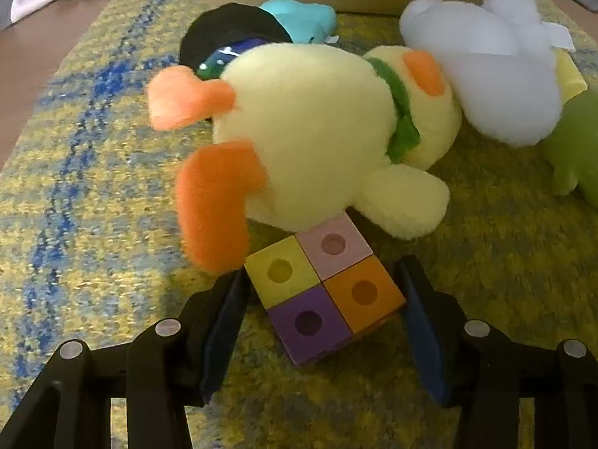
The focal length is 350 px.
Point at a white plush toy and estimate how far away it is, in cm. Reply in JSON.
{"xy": [511, 40], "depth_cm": 14.9}
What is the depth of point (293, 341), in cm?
9.4
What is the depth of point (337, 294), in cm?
10.2
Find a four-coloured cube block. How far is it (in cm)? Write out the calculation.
Pixel: (324, 289)
Edges: (268, 315), (377, 258)
Span in pixels = √((377 − 268)² + (315 − 258)²) = 123 px
Real span ≈ 3.8 cm
Distance from the camera = focal length × real span / span in pixels = 350 × 3.8 / 123 = 10.8 cm
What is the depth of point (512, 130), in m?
0.118
